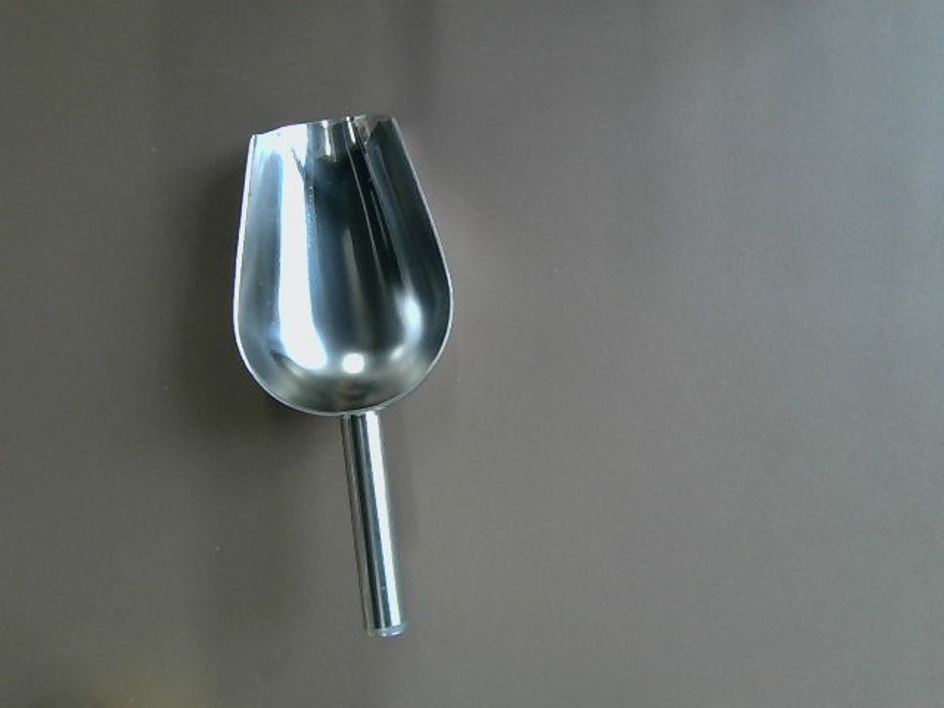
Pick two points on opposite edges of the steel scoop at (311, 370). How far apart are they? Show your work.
True span ≈ 7.5 cm
Edges: (247, 366), (424, 378)
Span in pixels = sqrt((424 - 247)^2 + (378 - 366)^2) = 177 px
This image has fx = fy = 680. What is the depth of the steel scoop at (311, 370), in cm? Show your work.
Distance from the camera = focal length * true span / span in pixels = 680 * 7.5 / 177 = 28.8 cm
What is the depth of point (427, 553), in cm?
34.3
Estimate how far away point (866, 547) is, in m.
0.340
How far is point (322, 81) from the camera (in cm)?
33.7
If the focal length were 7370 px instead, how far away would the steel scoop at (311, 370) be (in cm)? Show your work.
Distance from the camera = focal length * true span / span in pixels = 7370 * 7.5 / 177 = 312.3 cm
